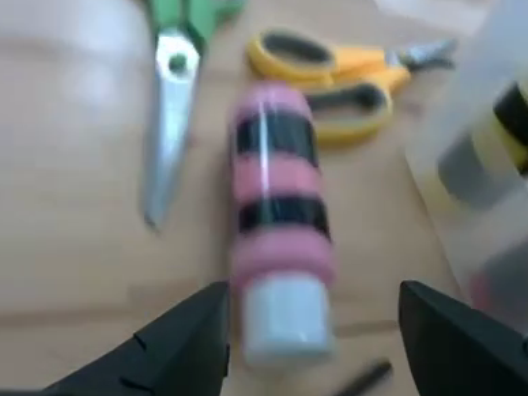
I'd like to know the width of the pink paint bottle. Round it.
3cm

